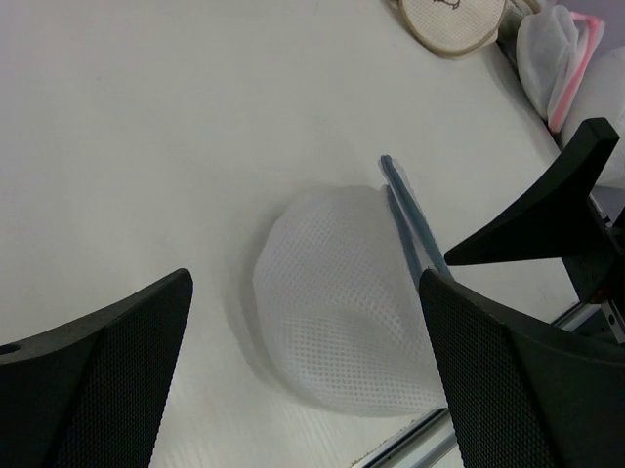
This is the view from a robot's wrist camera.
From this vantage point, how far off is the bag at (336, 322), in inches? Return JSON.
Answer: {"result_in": 10.5}
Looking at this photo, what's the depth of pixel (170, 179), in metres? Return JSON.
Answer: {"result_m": 0.305}
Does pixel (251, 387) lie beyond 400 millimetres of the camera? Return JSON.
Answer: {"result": false}
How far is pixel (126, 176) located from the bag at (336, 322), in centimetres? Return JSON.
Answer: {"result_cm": 19.2}
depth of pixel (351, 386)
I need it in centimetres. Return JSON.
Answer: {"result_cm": 26.3}
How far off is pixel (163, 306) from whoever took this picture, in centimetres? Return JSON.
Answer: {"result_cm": 12.2}
